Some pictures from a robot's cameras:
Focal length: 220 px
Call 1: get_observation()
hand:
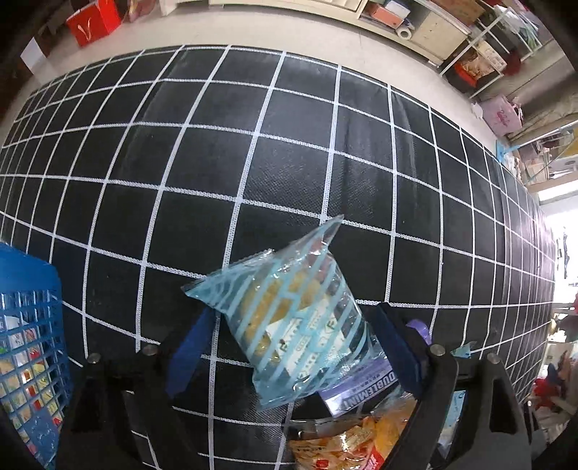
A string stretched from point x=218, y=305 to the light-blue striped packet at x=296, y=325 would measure 3.8 cm.
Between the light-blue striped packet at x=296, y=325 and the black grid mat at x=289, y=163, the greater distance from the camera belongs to the black grid mat.
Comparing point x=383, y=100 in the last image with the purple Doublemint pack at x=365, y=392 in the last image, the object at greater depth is point x=383, y=100 in the last image.
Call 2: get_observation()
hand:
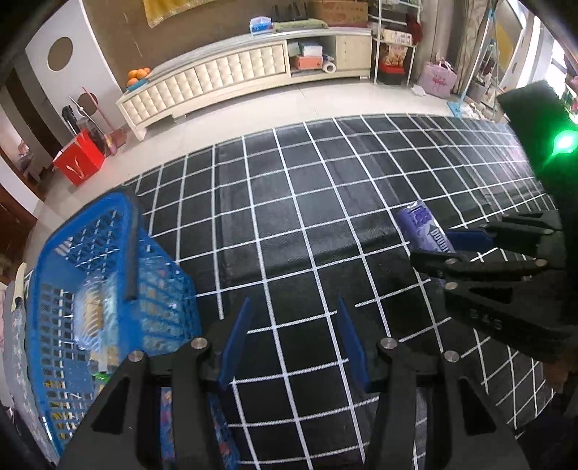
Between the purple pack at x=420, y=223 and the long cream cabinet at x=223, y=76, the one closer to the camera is the purple pack.
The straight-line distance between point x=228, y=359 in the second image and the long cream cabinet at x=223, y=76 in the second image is 147.3 cm.
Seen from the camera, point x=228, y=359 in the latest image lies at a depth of 7.1 cm.
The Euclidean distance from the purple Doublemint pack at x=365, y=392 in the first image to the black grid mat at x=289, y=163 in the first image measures 15.2 cm.
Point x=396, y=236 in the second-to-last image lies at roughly 14.3 cm from the camera.
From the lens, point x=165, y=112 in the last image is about 109.2 cm away.
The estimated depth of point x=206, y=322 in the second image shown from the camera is 20.0 cm.
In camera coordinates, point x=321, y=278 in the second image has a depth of 21.1 cm.
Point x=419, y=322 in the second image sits 17.9 cm from the camera.
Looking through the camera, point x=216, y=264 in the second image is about 22.8 cm away.
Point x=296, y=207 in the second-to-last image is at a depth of 13.2 cm.
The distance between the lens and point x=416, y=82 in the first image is 19.2 cm.
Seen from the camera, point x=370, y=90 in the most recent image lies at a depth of 114.3 cm.
